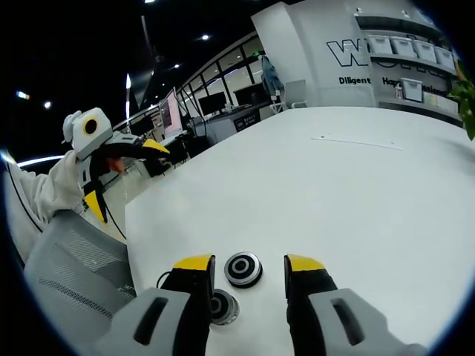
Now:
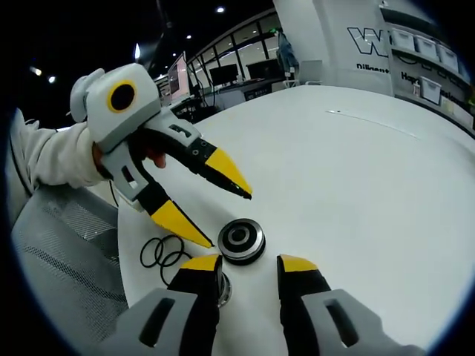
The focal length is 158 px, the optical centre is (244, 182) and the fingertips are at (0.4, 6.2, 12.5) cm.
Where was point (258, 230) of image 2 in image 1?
[256, 260]
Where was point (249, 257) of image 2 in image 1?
[251, 282]
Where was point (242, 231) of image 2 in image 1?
[243, 262]
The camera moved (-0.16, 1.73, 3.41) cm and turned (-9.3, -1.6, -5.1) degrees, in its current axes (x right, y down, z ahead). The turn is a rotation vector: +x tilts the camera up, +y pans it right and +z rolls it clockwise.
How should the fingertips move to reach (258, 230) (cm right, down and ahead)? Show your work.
Same point in image 1: (256, 260)
Lens distortion: small
With the camera's turn undone = (256, 260) rotated by (9.3, 1.6, 5.1) degrees = (254, 231)
Shift in x = 254 - 258 = -4 px, too small to triangulate
Estimated depth ~ 13.1 cm
Right of the camera = (x - centre x) * depth / focal length = (258 - 244) * 13.1 / 158 = 1.2 cm
Down from the camera = (y - centre y) * depth / focal length = (230 - 182) * 13.1 / 158 = 4.0 cm
Offset = (right, down, depth) - fingertips = (1.2, 4.0, 13.1) - (0.4, 6.2, 12.5) = (0.8, -2.2, 0.6) cm
If I closed now, would that point be between the fingertips? no
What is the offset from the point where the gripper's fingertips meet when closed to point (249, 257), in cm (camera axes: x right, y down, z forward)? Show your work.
Same point in image 1: (251, 282)
Lens distortion: too large to triangulate
Estimated depth ~ 11.8 cm
Right of the camera ~ 0.4 cm
Down from the camera ~ 6.2 cm
Offset = (right, down, depth) - fingertips = (0.4, 6.2, 11.8) - (0.4, 6.2, 12.5) = (0.0, 0.0, -0.7) cm
If I closed now, would that point be between the fingertips? yes
